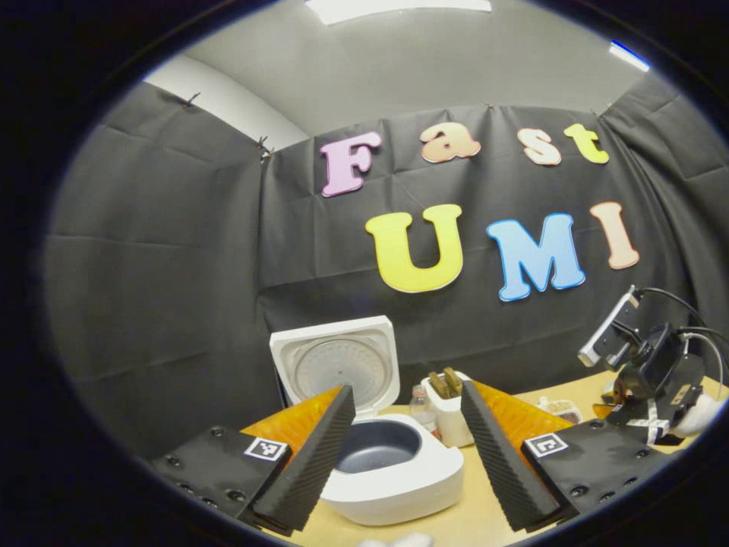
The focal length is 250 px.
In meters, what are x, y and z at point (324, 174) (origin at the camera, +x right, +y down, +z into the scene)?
(-0.197, -0.510, 1.016)

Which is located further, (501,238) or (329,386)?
(501,238)

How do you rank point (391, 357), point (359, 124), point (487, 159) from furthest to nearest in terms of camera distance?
1. point (359, 124)
2. point (487, 159)
3. point (391, 357)

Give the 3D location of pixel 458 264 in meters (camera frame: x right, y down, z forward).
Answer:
(0.325, -0.039, 0.797)

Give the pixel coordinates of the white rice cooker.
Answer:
[404,486]

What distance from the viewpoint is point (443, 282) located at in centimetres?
80.8

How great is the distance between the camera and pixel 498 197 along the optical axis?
779 millimetres

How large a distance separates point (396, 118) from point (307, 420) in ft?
4.272

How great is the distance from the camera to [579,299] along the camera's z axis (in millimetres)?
631

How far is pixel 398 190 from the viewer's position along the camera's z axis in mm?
897

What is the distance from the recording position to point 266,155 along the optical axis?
116.5 cm

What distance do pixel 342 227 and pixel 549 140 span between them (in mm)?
1067

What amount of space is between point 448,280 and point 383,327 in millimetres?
421

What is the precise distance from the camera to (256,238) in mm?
1028

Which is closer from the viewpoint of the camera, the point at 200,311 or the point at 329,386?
the point at 329,386

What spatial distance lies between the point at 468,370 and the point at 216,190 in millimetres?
1306

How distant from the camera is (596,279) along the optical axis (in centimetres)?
60.8

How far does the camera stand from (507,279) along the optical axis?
743 mm
